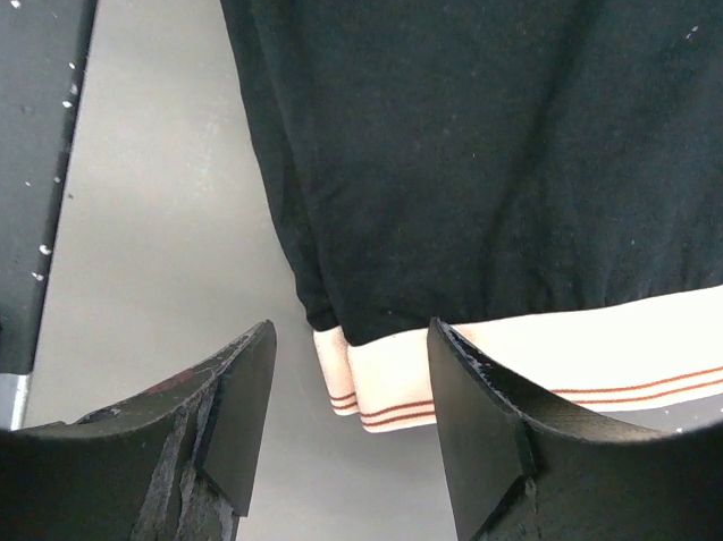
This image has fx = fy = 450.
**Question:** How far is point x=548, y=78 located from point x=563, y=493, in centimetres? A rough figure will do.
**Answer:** 13 centimetres or so.

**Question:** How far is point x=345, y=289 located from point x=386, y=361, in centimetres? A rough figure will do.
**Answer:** 3 centimetres or so.

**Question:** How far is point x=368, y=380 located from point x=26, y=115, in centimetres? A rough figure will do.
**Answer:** 14 centimetres or so.

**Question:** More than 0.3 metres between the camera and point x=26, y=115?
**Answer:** Nope.

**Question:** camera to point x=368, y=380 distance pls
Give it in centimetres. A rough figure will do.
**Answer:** I'd estimate 15 centimetres.

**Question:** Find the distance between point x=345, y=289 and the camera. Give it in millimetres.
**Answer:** 149 millimetres from the camera.

